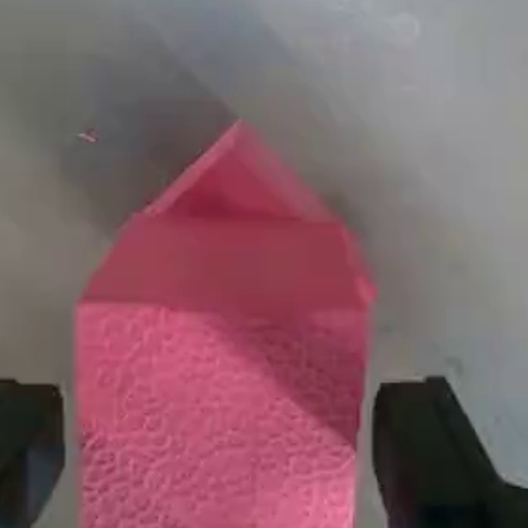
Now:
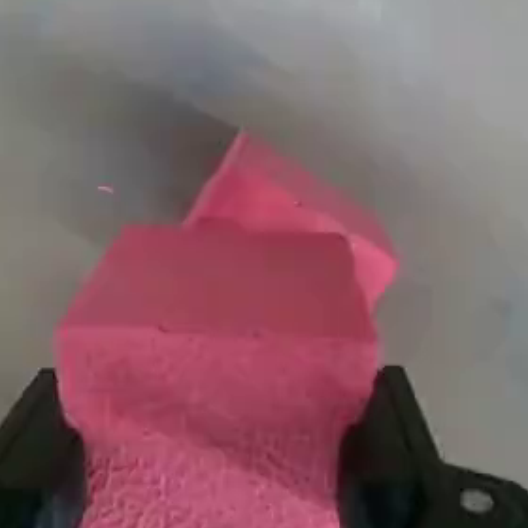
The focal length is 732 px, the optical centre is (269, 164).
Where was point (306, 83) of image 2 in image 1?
[325, 89]
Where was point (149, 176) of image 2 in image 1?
[136, 136]
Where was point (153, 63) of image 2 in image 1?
[175, 21]
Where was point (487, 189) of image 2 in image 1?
[474, 249]
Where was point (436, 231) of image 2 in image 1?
[411, 277]
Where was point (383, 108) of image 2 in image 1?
[396, 137]
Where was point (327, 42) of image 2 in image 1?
[359, 53]
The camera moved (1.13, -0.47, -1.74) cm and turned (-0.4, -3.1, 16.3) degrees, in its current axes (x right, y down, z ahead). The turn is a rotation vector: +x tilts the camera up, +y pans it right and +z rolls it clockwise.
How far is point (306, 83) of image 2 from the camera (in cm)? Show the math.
Same point in image 1: (325, 89)
Lens distortion: small
Without the rotation = (325, 89) rotated by (0.4, 3.1, -16.3) degrees = (340, 65)
Shift in x = 340 - 306 = 34 px
Pixels from centre = 340 - 269 = 71 px
Depth = (focal length * move right - pixels from centre * move ahead) / shift = (732 * 1.13 - 71 * (-1.74)) / 34 = (827.16 - (-123.54)) / 34 = 950.7 / 34 = 28.0 cm
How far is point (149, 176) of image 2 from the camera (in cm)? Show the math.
Same point in image 1: (136, 136)
Lens distortion: small
Without the rotation = (136, 136) rotated by (0.4, 3.1, -16.3) degrees = (173, 164)
Shift in x = 173 - 149 = 24 px
Pixels from centre = 173 - 269 = -96 px
Depth = (focal length * move right - pixels from centre * move ahead) / shift = (732 * 1.13 - (-96) * (-1.74)) / 24 = (827.16 - 167.04) / 24 = 660.12 / 24 = 27.5 cm
